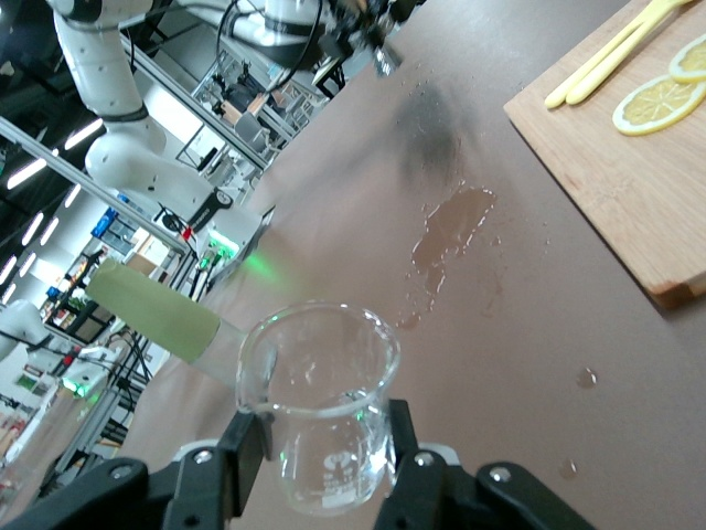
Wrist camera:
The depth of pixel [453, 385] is 31 cm.
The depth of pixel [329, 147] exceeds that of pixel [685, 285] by 87 cm.
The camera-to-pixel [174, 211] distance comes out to 96 cm.
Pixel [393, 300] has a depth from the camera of 44 cm.
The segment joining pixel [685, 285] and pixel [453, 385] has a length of 16 cm.
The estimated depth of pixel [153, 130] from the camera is 90 cm.
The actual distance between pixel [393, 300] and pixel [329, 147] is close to 74 cm.
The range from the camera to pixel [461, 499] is 11 cm.
